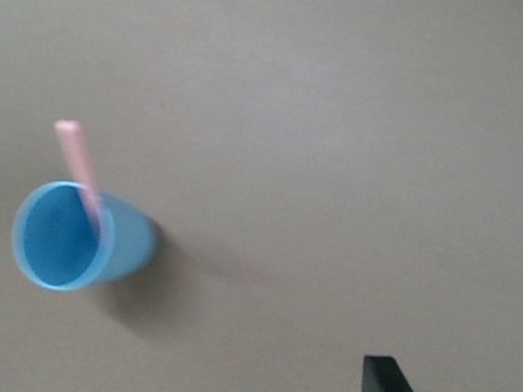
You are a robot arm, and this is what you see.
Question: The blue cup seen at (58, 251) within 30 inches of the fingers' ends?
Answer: Yes.

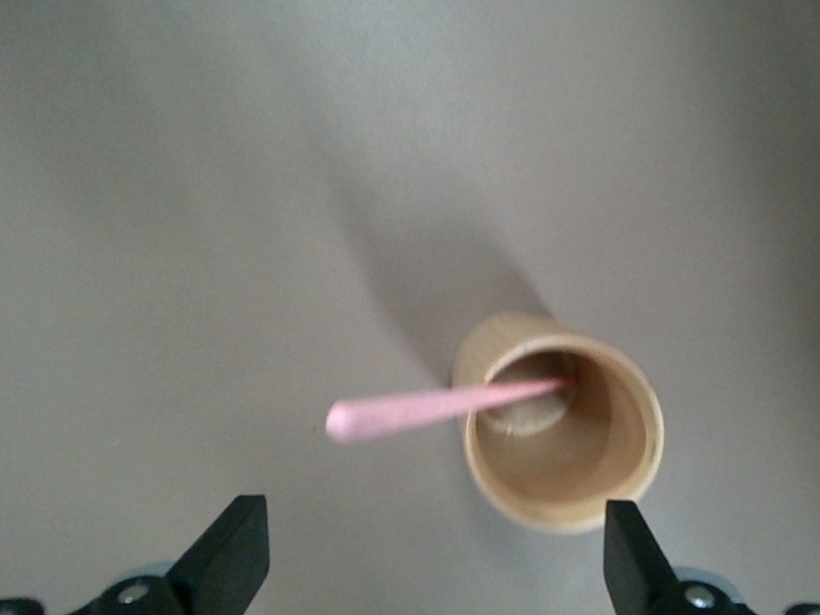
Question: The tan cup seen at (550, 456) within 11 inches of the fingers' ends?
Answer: Yes.

